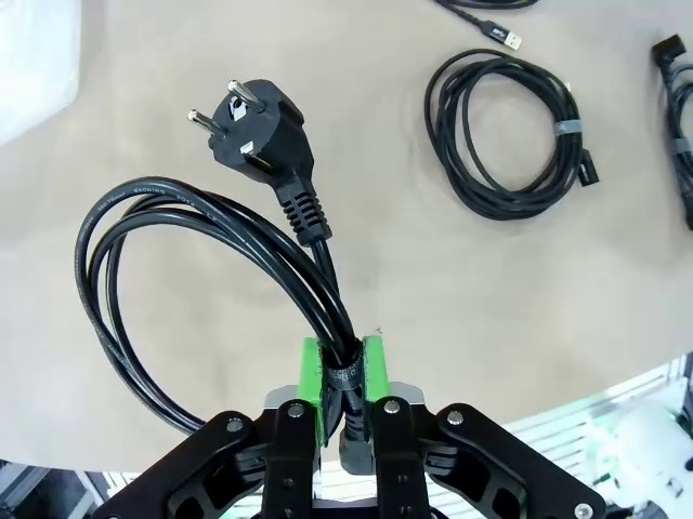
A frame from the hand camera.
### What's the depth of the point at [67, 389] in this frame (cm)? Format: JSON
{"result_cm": 33.4}

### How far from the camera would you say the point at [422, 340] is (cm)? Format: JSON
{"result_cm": 32.6}

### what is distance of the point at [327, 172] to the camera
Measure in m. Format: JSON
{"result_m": 0.300}

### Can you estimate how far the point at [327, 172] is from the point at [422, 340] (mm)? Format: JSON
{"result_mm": 160}

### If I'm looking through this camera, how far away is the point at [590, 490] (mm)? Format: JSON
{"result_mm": 67}

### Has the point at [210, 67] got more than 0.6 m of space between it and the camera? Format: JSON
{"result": false}

